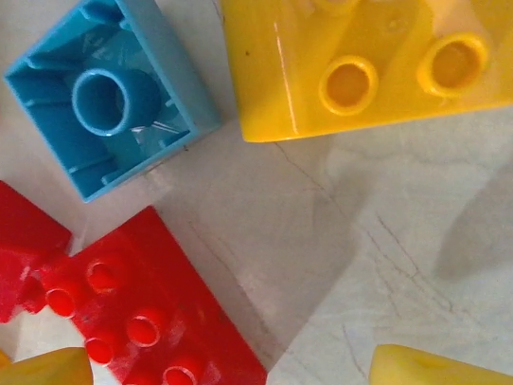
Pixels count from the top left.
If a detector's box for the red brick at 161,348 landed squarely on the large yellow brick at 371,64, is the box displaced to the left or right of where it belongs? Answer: right
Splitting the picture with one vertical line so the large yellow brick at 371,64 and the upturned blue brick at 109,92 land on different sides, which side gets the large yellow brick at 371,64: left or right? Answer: right
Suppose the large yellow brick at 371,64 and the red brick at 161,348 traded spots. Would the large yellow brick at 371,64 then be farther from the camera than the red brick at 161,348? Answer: yes
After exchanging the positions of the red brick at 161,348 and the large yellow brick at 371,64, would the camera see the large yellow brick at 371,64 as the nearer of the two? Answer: no
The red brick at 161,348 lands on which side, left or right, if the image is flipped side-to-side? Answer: right
